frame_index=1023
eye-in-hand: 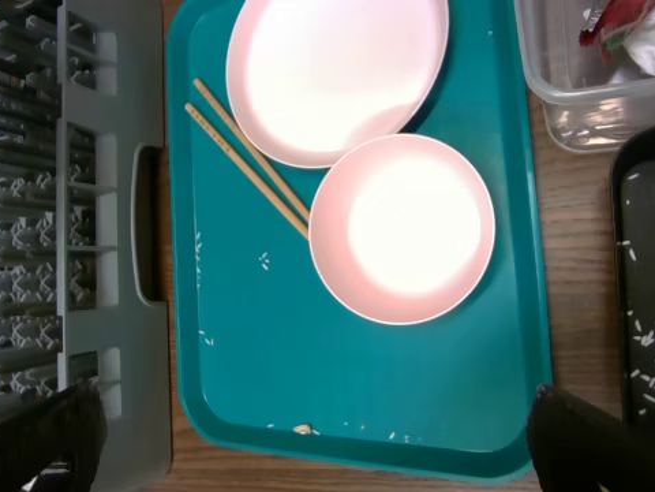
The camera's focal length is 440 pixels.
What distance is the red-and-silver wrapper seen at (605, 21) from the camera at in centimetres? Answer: 21.6
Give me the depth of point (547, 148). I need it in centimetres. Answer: 28.8
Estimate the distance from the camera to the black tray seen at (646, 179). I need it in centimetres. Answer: 26.4
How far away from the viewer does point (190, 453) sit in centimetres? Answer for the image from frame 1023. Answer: 41.2
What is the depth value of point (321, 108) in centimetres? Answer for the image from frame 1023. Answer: 35.6
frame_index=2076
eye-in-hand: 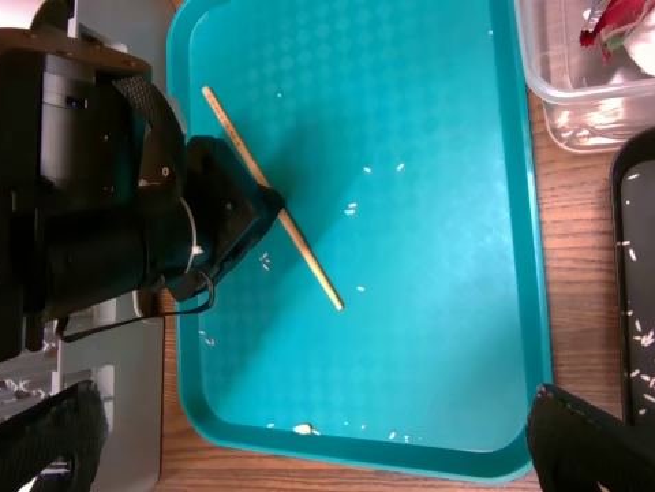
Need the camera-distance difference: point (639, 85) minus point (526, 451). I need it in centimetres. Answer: -9.2
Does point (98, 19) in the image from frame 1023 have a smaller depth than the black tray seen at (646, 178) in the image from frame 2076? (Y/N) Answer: N.
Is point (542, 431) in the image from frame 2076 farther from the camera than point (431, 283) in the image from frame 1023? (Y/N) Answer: N.
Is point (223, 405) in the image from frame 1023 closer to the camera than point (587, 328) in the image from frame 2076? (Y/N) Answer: N.
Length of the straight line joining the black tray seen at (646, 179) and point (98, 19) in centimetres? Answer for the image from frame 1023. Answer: 43.6
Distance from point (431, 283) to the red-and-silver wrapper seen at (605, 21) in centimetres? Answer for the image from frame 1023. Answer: 17.6
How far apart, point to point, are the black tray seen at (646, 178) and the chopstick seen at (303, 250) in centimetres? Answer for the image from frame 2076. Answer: 23.1
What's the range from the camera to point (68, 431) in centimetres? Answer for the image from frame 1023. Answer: 8.1
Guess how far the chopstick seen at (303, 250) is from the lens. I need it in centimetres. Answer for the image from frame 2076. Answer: 35.7
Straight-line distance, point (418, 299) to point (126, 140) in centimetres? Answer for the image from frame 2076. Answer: 21.9
